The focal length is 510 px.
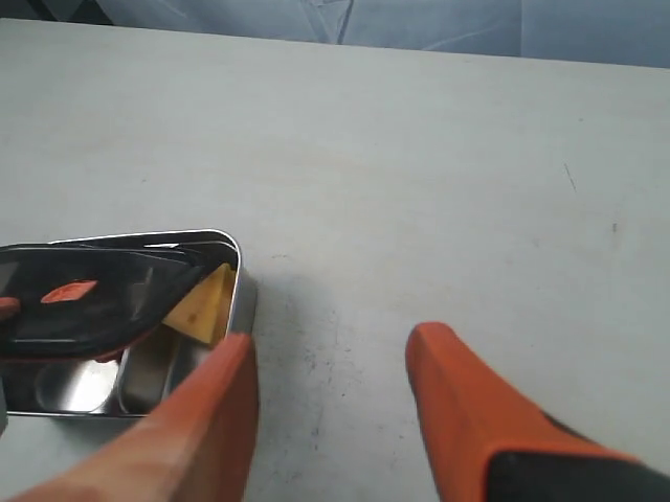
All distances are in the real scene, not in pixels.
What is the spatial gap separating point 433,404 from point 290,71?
0.564 metres

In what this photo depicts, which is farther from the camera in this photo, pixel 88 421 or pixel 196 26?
pixel 196 26

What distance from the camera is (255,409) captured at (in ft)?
0.377

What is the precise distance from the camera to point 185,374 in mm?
432

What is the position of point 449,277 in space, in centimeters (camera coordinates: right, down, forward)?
(9.4, 4.0, 42.1)

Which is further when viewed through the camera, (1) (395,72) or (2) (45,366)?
(1) (395,72)

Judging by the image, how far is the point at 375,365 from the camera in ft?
1.303

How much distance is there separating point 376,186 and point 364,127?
0.080 metres

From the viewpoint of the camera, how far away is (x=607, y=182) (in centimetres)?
43.2

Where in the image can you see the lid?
[105,298]

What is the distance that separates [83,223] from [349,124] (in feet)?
1.005

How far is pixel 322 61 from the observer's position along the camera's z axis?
0.610m

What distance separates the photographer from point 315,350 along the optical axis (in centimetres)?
41.6

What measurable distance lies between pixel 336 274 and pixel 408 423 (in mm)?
137

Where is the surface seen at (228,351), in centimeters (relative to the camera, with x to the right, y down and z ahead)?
(-2.1, 2.5, 10.3)

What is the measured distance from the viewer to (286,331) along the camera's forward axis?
1.417 ft

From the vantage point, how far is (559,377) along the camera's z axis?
1.183 ft

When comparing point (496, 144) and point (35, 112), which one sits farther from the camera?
point (35, 112)
